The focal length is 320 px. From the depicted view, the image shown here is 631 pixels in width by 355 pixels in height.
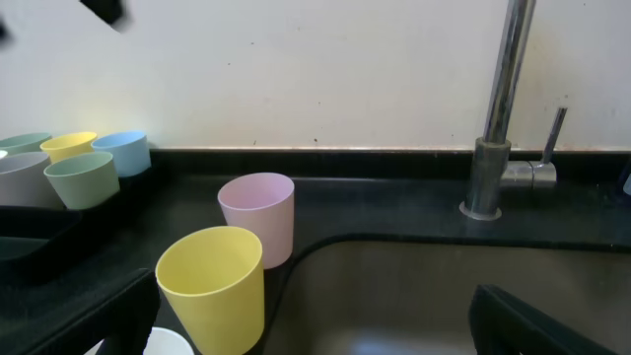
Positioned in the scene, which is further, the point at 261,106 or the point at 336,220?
the point at 261,106

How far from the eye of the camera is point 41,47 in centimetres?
50.3

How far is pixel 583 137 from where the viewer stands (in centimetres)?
44.0

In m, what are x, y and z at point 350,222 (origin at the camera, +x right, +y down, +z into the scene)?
(0.045, 0.051, 0.397)

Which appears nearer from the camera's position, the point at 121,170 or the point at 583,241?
the point at 583,241

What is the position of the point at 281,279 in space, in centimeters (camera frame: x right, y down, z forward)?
(-3.2, 9.9, 32.2)

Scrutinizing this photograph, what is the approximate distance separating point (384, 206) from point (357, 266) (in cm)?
11.5

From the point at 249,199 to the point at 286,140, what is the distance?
0.185 m

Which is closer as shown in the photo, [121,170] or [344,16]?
[344,16]

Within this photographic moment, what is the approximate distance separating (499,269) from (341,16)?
0.349 m

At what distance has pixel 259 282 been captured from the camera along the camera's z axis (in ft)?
0.753

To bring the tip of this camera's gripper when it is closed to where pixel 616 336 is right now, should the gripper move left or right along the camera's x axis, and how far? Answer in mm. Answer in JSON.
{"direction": "right", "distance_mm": 237}

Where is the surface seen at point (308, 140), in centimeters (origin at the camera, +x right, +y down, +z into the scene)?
(-0.9, -6.2, 50.0)

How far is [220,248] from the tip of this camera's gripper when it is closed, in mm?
178

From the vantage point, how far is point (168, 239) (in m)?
0.396

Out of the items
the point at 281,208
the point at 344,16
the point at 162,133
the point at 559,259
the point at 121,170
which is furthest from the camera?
the point at 162,133

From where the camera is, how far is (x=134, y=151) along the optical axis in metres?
0.479

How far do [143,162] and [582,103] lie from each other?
62.5 cm

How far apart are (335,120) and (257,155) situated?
0.440 feet

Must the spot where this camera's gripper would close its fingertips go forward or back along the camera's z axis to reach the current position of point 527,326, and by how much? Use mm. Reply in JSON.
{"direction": "back", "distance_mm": 25}

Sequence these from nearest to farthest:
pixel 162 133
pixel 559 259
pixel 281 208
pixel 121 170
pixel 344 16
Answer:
1. pixel 281 208
2. pixel 559 259
3. pixel 344 16
4. pixel 121 170
5. pixel 162 133

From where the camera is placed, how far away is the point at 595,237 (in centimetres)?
34.7

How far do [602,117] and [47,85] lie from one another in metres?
0.838

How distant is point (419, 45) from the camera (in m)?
0.415

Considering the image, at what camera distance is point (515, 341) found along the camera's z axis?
7.8cm

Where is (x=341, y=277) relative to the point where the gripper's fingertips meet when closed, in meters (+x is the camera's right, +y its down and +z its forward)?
(0.027, 0.062, 0.224)

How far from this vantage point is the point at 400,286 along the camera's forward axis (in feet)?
1.021
